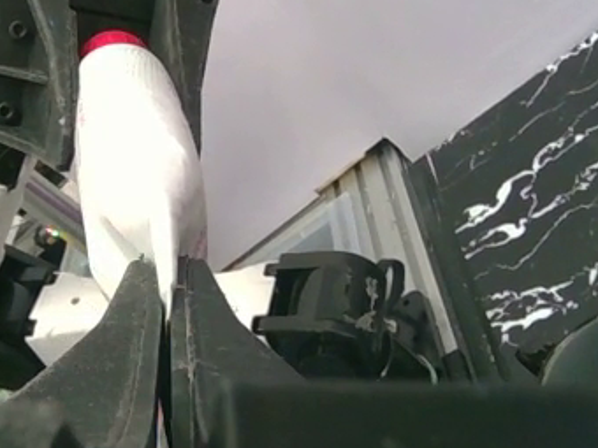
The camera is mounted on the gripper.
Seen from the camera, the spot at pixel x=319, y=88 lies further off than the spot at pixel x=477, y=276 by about 6.3 in.
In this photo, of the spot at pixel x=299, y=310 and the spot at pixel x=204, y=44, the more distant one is the spot at pixel x=299, y=310.
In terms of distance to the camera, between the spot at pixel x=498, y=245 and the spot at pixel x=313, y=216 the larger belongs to the spot at pixel x=313, y=216.
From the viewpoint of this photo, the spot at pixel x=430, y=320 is 24.3 in away.
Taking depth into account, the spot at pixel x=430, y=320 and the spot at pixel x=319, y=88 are 11.0 in apart.
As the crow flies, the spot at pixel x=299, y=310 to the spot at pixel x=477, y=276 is 7.4 in.
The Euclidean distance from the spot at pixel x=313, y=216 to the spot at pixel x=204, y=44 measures 23.0 in.
